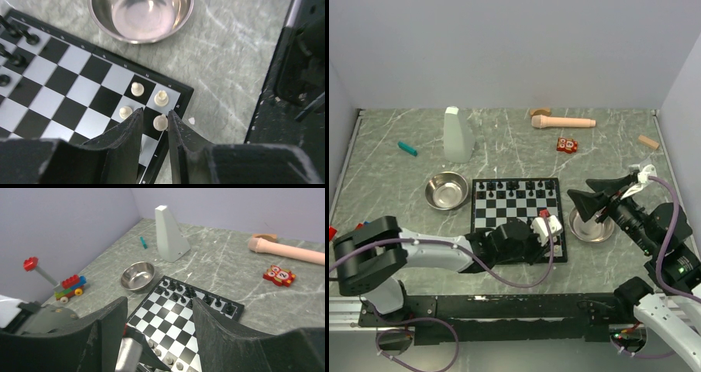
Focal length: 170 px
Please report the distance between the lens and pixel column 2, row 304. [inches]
10.2 in
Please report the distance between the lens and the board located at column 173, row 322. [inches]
18.3 in
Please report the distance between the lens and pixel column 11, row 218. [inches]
23.3 in
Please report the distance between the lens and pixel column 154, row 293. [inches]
21.9 in
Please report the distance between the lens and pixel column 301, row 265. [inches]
19.3 in
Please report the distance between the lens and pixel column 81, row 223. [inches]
30.6 in
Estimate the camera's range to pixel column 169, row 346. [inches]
16.6 in
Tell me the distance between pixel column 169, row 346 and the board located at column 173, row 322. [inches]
2.6 in
